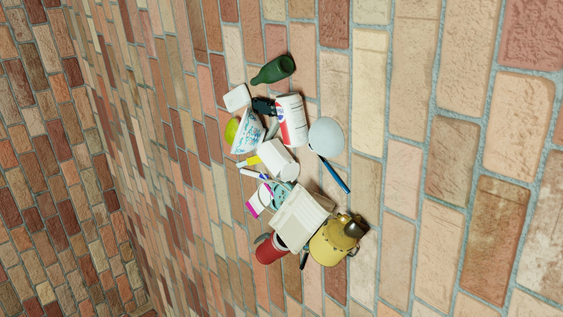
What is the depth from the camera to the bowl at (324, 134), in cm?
100.3
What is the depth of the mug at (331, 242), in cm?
107.1
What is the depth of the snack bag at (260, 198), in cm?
137.4
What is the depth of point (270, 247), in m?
1.29
